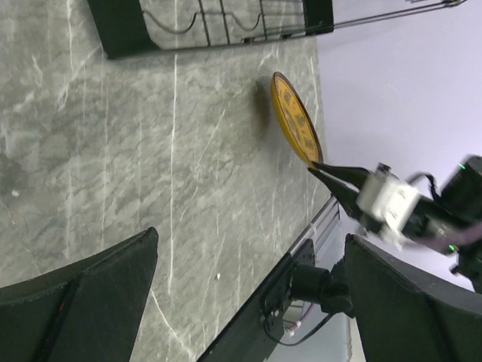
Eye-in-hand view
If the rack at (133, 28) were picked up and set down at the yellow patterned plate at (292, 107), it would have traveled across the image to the right.
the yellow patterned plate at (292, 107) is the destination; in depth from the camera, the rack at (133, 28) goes farther
